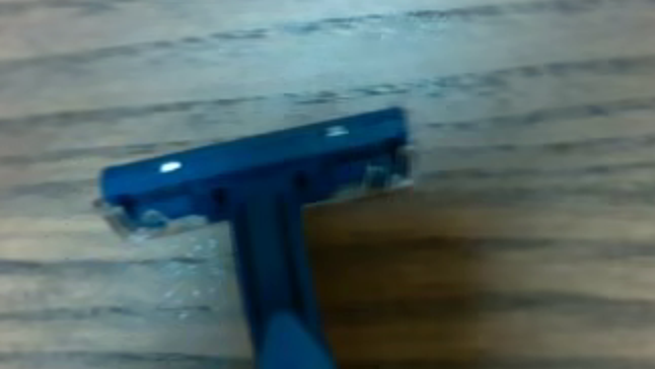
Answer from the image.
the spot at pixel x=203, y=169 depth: 8 cm.
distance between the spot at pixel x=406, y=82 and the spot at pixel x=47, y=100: 5 cm.
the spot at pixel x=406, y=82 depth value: 10 cm.
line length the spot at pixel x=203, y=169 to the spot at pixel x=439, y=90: 4 cm.
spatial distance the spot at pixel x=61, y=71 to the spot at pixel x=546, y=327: 8 cm.
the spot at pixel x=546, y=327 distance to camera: 9 cm.
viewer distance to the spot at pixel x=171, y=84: 10 cm.
